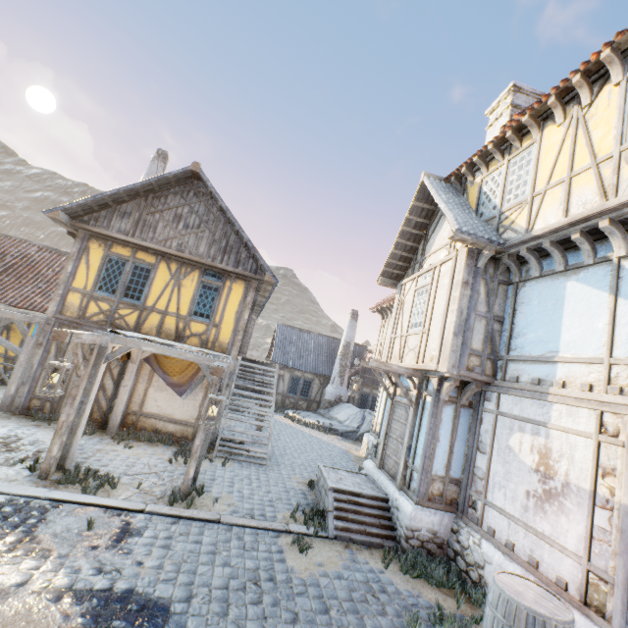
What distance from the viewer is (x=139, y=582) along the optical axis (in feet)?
14.2

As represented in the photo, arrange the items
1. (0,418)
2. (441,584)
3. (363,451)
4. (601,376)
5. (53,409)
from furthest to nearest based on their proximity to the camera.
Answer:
(363,451) → (53,409) → (0,418) → (441,584) → (601,376)

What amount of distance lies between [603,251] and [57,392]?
9.79 metres

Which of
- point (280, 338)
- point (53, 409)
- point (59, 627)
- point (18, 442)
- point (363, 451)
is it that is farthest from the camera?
point (280, 338)

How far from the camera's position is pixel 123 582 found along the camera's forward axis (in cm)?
427

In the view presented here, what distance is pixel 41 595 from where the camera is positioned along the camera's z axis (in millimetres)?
3793

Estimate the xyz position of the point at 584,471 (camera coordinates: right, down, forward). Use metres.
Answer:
(4.23, 2.46, 4.91)

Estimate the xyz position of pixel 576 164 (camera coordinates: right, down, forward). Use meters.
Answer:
(4.89, -2.79, 5.85)

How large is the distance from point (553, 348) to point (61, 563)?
28.3 feet

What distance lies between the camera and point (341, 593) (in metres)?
5.11

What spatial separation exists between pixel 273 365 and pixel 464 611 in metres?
10.4

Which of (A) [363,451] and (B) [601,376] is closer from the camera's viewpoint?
(B) [601,376]

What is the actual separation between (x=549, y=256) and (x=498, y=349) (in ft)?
7.28

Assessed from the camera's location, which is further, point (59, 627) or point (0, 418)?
point (0, 418)

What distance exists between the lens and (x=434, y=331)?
7930 millimetres

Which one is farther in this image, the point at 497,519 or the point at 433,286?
the point at 433,286

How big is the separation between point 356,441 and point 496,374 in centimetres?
1218

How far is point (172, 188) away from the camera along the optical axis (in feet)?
35.2

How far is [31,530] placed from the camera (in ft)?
15.8

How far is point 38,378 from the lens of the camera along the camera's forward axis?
31.2ft

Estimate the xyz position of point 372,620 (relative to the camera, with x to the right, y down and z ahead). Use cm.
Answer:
(87, 457, 468)

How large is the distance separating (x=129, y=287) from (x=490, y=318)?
10.6 meters

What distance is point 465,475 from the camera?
7078 mm
